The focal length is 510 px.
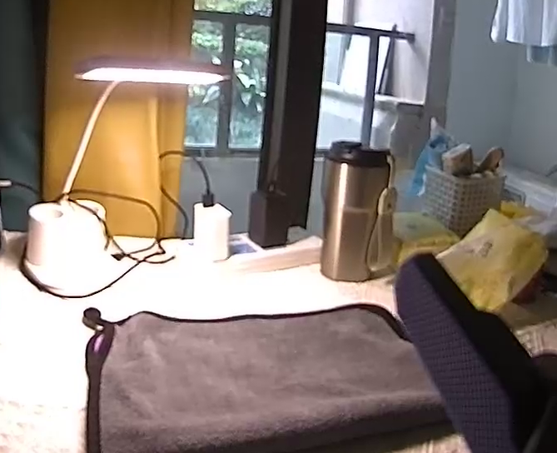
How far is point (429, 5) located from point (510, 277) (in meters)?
2.127

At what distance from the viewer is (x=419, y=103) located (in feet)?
8.027

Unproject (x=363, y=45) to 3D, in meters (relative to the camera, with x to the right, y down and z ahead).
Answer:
(0.461, -0.913, 2.511)

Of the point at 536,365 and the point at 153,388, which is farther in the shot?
the point at 153,388

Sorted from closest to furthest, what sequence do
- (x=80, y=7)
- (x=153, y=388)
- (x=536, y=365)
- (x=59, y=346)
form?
1. (x=536, y=365)
2. (x=153, y=388)
3. (x=59, y=346)
4. (x=80, y=7)

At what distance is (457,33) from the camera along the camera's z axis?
2.328 meters

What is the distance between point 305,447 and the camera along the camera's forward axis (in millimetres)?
351

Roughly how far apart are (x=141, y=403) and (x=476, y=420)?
31.4cm

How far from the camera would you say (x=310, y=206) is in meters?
0.879

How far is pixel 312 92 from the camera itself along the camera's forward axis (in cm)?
77.9

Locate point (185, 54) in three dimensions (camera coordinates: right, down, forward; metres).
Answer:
(-0.109, -0.204, 0.576)

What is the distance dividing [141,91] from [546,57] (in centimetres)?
196.2

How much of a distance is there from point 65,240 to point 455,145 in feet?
1.869

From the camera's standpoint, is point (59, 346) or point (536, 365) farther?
point (59, 346)

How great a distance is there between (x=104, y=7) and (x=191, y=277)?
0.329 meters

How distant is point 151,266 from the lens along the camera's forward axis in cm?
61.2

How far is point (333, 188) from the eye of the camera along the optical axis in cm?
61.0

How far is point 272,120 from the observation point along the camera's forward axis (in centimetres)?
80.3

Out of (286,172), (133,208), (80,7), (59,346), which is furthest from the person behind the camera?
(286,172)

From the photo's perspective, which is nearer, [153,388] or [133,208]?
[153,388]

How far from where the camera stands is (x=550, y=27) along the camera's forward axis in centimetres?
166.7

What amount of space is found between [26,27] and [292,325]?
44.5 cm

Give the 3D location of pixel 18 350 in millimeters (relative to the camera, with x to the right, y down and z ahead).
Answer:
(-220, 120, 402)
